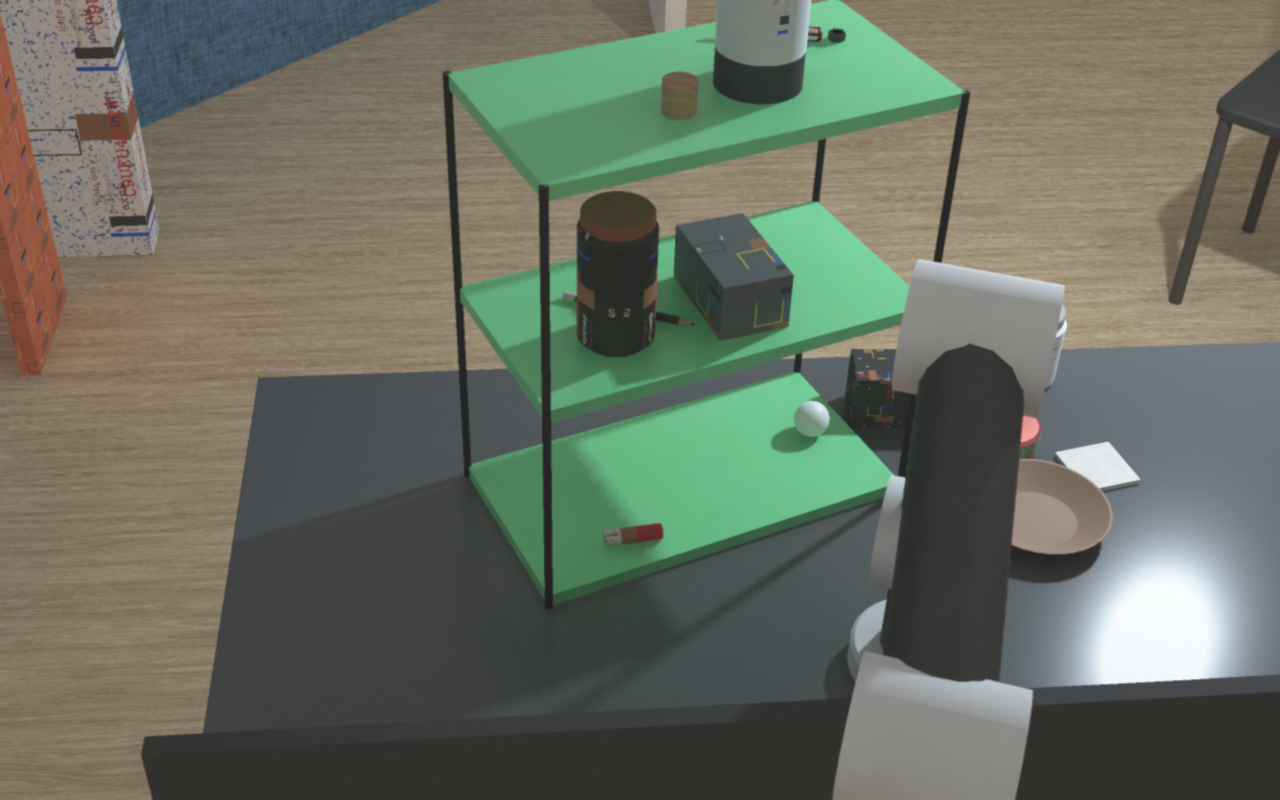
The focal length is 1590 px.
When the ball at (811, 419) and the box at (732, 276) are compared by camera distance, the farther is the ball.
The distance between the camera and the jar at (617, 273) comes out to 1.55 m.
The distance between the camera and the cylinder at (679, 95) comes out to 1.48 m.
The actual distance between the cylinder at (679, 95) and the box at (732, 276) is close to 0.22 m.
